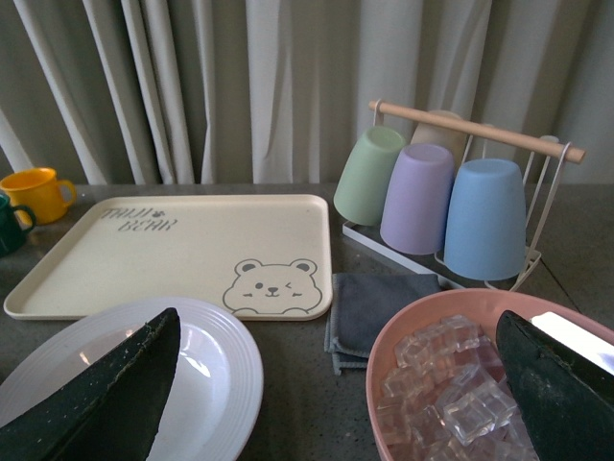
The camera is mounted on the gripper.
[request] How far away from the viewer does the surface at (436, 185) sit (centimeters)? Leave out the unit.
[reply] 38.2
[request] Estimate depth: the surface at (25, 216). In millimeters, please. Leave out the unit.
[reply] 570
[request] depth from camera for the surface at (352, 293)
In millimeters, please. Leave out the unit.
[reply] 431
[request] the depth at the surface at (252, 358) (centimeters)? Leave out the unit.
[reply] 33.7
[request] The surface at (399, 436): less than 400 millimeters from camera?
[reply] Yes.
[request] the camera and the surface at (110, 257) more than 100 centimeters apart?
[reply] No.
